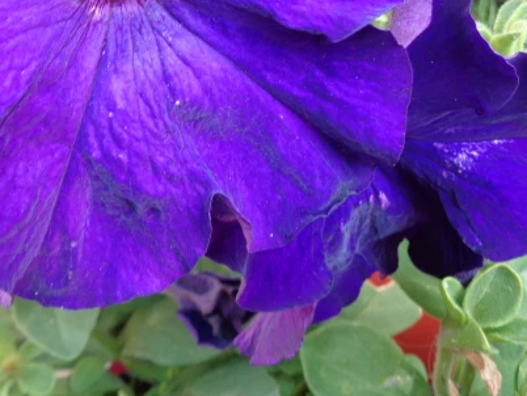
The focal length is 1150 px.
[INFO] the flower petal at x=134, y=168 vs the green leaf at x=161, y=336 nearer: the flower petal
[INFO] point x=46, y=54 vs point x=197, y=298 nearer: point x=46, y=54
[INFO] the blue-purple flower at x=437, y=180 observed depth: 18.2 centimetres
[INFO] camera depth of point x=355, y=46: 16.6 centimetres
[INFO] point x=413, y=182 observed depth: 18.5 centimetres
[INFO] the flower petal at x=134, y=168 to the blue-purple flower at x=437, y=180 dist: 5.0 centimetres
